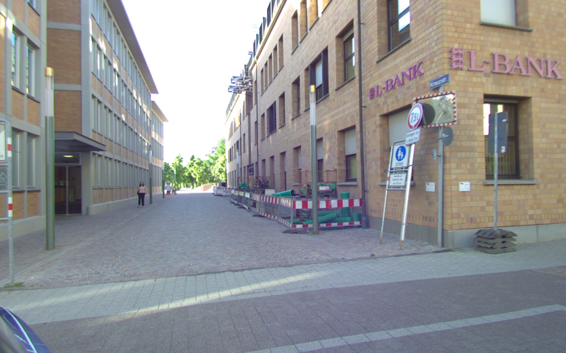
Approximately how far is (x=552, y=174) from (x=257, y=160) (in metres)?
22.9

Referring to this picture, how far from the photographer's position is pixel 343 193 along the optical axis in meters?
10.9

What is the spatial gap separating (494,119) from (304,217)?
20.4ft

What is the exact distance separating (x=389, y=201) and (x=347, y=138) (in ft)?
12.2

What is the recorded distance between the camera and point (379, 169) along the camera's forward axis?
32.6 feet

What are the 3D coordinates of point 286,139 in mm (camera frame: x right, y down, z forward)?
(218, -2234, 19622)

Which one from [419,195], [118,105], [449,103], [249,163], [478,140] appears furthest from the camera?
[249,163]

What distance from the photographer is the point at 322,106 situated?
13969 mm

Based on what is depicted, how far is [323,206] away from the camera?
10.1 metres

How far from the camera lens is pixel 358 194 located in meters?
11.1

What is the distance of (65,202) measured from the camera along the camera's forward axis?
19.9 metres

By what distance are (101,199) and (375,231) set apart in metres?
16.5

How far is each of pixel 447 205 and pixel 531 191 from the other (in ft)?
7.90

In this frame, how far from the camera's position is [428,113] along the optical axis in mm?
7271

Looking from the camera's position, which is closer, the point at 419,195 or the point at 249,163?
the point at 419,195

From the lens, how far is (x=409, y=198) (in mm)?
7312

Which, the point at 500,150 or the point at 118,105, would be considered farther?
the point at 118,105

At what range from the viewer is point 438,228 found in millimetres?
7638

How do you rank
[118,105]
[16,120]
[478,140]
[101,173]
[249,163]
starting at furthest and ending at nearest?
[249,163] > [118,105] > [101,173] > [16,120] > [478,140]

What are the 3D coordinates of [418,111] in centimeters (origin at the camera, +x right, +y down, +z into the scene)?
(310, -145, 730)

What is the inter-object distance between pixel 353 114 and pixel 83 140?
11.4m

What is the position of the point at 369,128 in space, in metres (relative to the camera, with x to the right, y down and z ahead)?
(2.83, -1.53, 10.44)

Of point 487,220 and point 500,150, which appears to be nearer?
point 500,150
